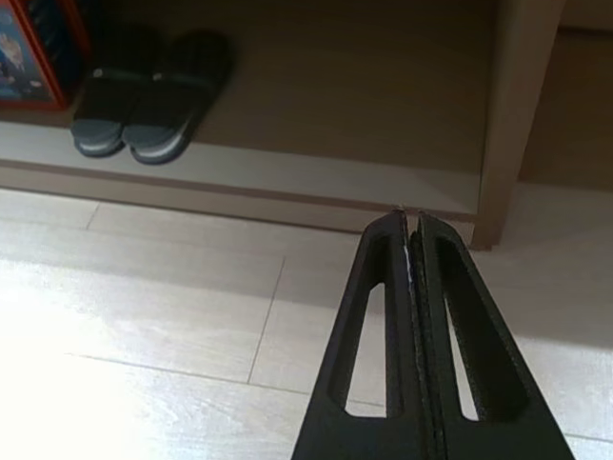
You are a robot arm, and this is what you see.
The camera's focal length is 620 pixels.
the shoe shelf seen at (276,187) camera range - 88 centimetres
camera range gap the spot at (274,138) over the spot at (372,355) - 18 centimetres
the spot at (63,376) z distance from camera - 81 centimetres
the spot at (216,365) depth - 80 centimetres
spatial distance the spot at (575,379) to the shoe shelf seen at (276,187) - 47 centimetres
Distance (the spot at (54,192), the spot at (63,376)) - 32 centimetres
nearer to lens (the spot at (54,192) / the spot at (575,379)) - The spot at (575,379)
